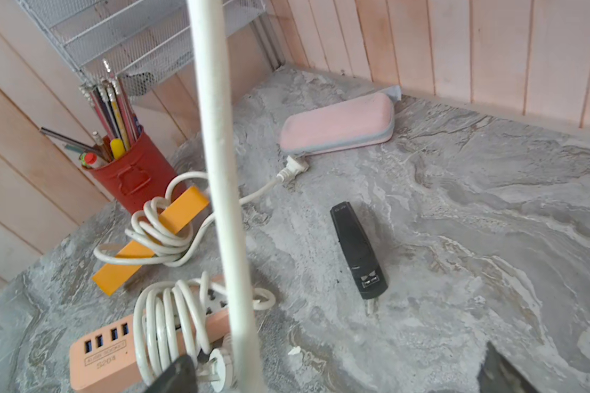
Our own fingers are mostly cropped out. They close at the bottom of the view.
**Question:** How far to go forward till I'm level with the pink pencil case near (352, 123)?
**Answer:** Approximately 422 millimeters.

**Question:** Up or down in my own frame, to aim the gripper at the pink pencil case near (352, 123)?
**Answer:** Down.

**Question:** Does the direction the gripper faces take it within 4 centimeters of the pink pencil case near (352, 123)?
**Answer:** no

